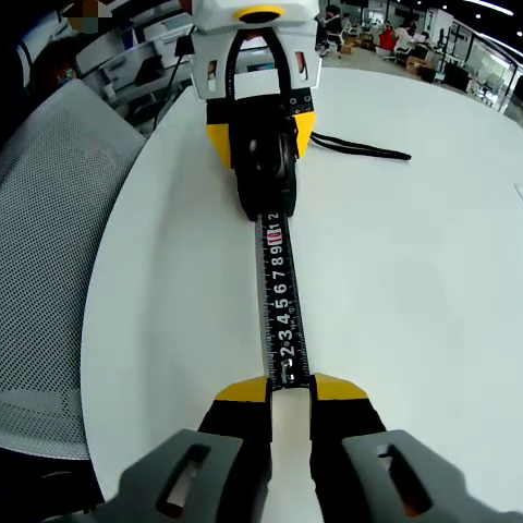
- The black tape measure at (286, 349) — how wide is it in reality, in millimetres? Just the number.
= 21
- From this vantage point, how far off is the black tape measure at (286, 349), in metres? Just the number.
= 0.127
